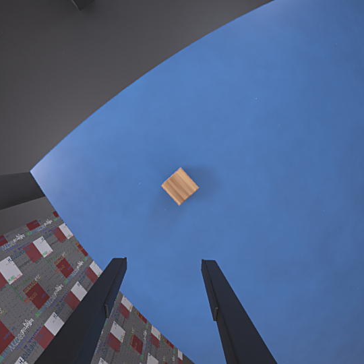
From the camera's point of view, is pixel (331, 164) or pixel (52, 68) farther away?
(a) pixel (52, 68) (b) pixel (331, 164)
(a) pixel (52, 68)
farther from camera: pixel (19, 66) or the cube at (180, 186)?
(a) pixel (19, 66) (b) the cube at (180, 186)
(a) pixel (19, 66)
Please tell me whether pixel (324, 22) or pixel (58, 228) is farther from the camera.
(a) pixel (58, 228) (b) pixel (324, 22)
(a) pixel (58, 228)
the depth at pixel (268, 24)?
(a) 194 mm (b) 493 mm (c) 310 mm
(c) 310 mm
